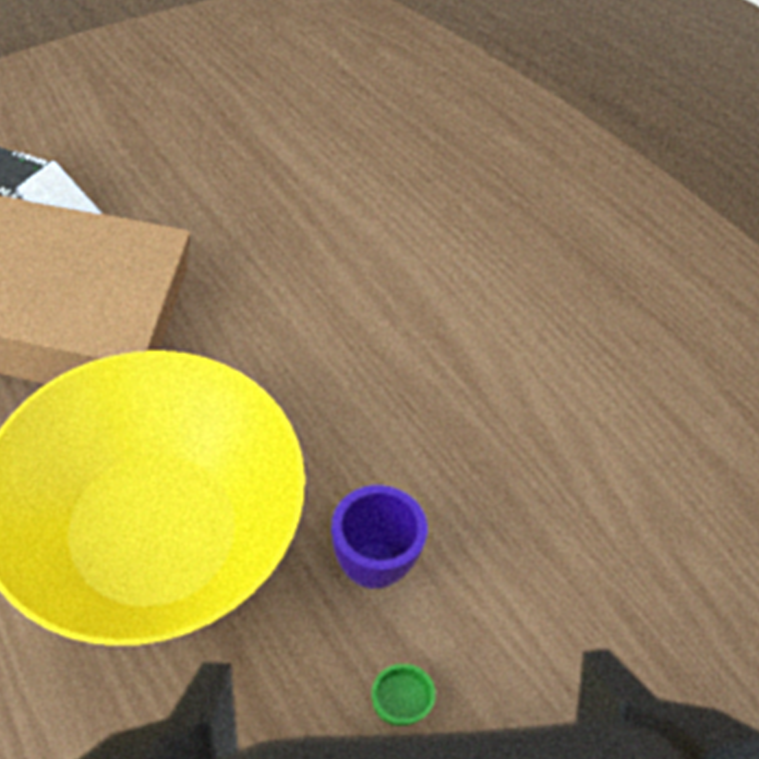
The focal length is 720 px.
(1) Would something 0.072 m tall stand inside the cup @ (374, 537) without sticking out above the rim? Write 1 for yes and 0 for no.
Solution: 0
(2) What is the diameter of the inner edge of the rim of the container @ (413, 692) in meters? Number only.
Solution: 0.026
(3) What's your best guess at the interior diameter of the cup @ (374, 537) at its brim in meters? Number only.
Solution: 0.037
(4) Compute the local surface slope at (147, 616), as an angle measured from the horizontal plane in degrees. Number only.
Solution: 50
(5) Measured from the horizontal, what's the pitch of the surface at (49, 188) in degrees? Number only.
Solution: 42
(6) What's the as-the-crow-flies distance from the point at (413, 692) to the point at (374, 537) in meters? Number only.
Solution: 0.087
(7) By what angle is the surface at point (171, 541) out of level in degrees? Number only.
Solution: 0
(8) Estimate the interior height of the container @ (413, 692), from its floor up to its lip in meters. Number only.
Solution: 0.010
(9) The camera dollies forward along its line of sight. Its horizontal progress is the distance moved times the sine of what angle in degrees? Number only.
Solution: 40
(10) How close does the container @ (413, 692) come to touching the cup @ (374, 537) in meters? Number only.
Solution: 0.041
